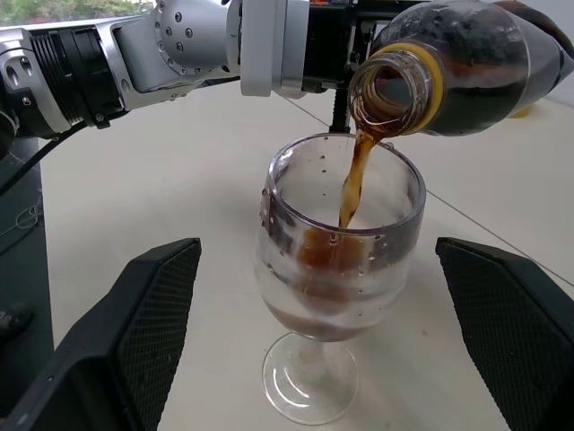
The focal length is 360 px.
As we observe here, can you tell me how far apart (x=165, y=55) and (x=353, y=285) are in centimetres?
19.5

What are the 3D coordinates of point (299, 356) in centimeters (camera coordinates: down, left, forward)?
(10.2, -1.2, 25.9)

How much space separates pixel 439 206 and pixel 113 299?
1.264 ft

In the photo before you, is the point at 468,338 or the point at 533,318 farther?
the point at 468,338

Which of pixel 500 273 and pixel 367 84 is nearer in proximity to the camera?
pixel 500 273

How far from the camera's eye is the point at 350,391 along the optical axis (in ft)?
0.79

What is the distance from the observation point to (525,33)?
0.446 ft

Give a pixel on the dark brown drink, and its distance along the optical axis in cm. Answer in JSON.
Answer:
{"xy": [355, 184], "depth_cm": 14.4}

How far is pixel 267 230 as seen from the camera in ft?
0.47

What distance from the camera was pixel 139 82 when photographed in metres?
0.24

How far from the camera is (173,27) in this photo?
21.8 cm

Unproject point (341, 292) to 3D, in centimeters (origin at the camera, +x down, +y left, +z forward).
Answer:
(2.9, -2.3, 13.9)

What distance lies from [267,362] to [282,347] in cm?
1.6

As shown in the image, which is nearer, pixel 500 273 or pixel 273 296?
pixel 500 273

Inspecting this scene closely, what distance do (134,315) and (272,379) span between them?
0.684 feet

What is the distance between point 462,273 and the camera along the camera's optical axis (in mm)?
90

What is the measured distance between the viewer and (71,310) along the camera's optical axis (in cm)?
29.0

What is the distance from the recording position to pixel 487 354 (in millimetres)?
79
